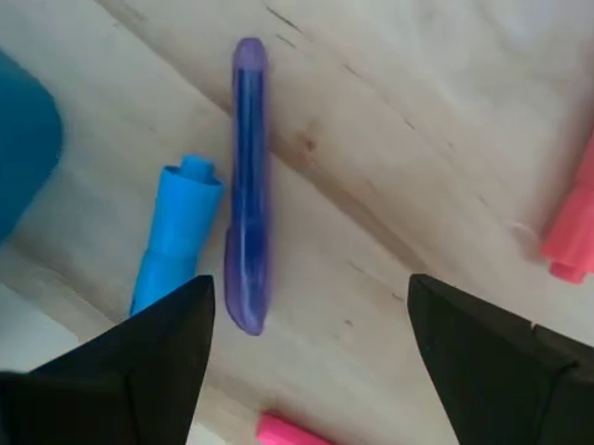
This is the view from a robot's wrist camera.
Question: Could you tell me how far apart point (542, 150) and point (334, 193) really are? Use a full sentence.
Answer: The real-world distance between point (542, 150) and point (334, 193) is approximately 6.7cm.

Question: i need the depth for point (37, 142)
Use a full sentence.
Answer: The distance between the lens and point (37, 142) is 11.1cm.

Question: depth of point (214, 265)
Use a full sentence.
Answer: Point (214, 265) sits 13.3cm from the camera.

Question: Estimate the true distance between point (88, 302) and point (37, 142). Use a full sentence.
Answer: The estimated distance from point (37, 142) to point (88, 302) is 5.6cm.

Question: Camera-to-point (551, 62) range? Use a full sentence.
Answer: Seen from the camera, point (551, 62) lies at a depth of 12.3cm.

Question: Depth of point (87, 313) from the viewer? Use a full sentence.
Answer: Measured from the camera, point (87, 313) is 13.5cm away.

Question: From the camera's point of view, is point (542, 150) more than 6cm away?
Answer: Yes

Question: Depth reading at point (88, 302)? Use a full sentence.
Answer: In camera coordinates, point (88, 302) has a depth of 13.4cm.

